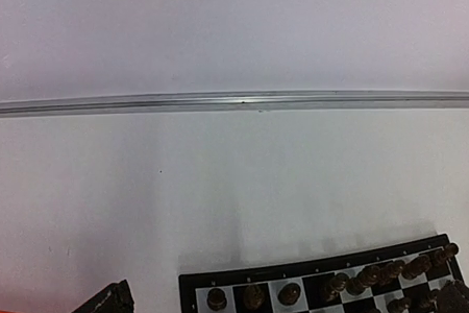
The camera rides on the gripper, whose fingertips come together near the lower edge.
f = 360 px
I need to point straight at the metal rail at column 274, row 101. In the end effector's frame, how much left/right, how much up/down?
1.5cm to the left; 8.4cm down
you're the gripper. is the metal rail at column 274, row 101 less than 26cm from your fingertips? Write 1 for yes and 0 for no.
0
